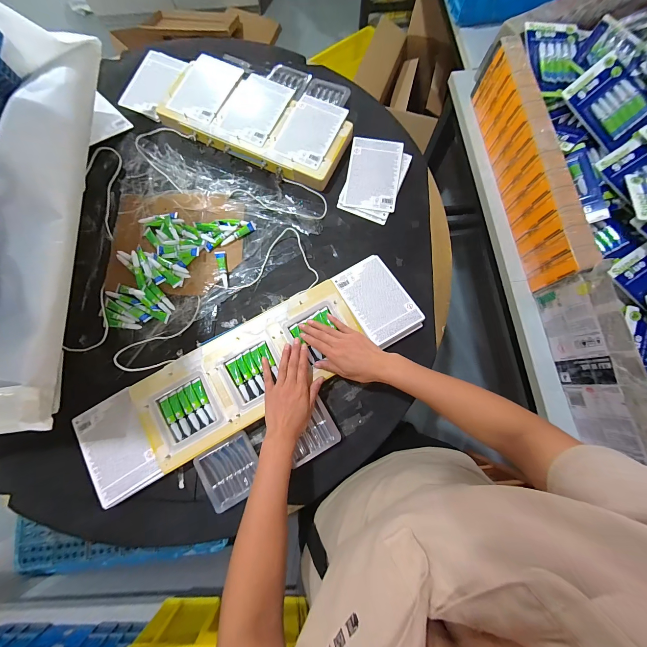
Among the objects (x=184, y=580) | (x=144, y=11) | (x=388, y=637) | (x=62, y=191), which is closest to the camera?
(x=388, y=637)

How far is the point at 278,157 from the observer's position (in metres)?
0.599

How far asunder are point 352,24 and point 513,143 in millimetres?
2066

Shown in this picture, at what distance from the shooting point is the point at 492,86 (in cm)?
60.4

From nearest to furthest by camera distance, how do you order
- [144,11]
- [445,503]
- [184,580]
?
1. [445,503]
2. [184,580]
3. [144,11]

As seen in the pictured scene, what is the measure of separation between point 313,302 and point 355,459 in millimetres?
302

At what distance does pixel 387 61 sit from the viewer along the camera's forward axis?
113.1 cm

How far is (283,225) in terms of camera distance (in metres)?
0.607

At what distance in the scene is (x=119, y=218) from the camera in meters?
0.602

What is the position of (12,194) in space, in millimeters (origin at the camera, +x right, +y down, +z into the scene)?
(-465, -192, 409)

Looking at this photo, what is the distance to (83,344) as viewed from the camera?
21.41 inches

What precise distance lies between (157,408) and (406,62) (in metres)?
1.692

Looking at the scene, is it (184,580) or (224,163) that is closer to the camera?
(224,163)

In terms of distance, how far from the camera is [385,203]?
0.608m

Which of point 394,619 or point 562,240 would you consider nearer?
point 394,619

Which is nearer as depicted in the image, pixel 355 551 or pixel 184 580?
pixel 355 551

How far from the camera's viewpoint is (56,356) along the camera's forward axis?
42.0 centimetres

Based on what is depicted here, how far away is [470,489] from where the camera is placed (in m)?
0.277

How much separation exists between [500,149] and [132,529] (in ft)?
3.475

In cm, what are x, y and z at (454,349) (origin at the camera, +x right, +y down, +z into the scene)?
(65.1, 12.8, 135.9)

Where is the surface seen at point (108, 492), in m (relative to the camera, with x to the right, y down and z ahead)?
(-0.372, 0.292, 0.472)

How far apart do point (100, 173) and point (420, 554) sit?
88.5cm

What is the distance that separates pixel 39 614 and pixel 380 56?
2.054 meters
